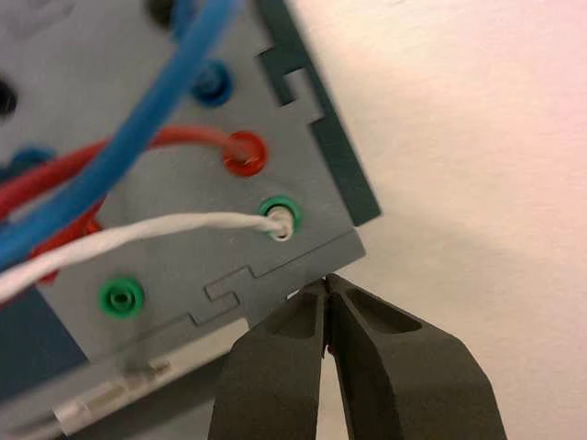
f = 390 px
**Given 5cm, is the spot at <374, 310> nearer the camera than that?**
nope

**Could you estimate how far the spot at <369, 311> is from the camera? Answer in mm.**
~103mm

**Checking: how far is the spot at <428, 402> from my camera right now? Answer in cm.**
~7.0cm

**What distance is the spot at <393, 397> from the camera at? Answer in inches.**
~2.7in

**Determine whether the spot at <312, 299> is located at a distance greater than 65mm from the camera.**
yep

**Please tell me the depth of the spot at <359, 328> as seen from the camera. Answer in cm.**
~9.0cm

